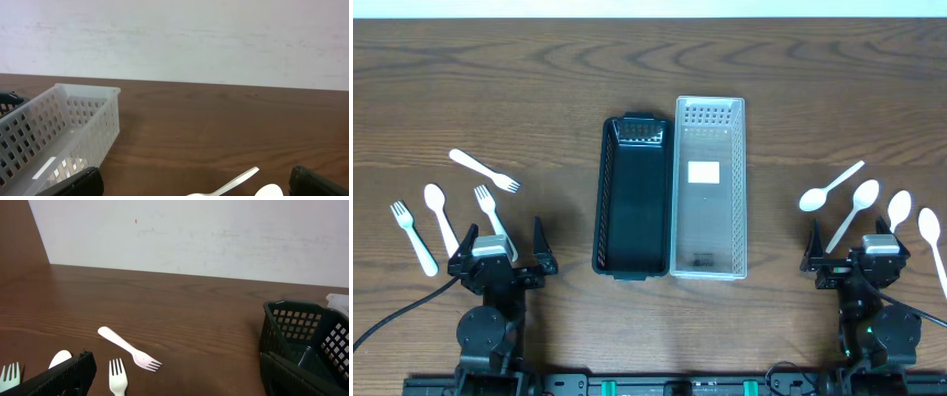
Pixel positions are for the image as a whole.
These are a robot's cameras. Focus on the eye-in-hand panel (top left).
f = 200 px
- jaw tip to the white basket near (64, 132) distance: 37 centimeters
